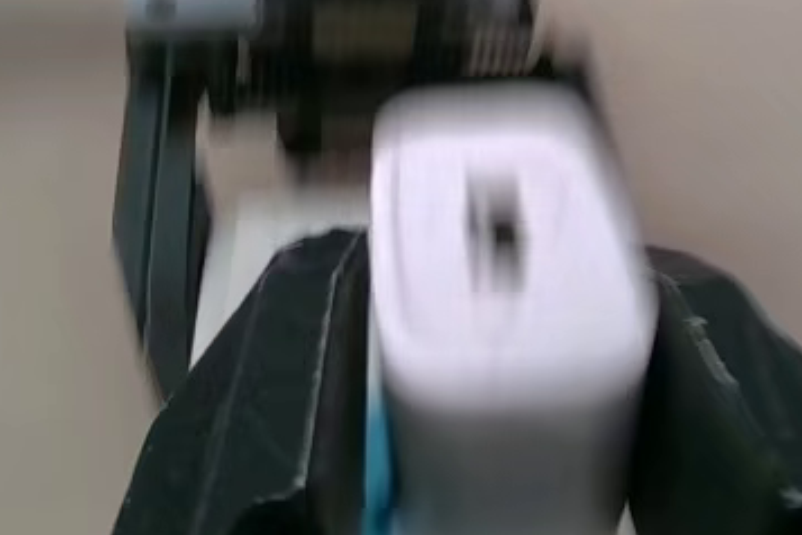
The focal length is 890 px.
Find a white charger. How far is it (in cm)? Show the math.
Position in the image: (513, 297)
Edge pixels: (384, 395), (640, 385)
Span in the image = sqrt((640 - 384)^2 + (395 - 385)^2) = 256 px
Actual span: about 2.1 cm
Depth = focal length * actual span / span in the image = 890 * 2.1 / 256 = 7.3 cm
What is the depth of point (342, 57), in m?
0.16
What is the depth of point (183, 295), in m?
0.14
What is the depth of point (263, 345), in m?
0.07
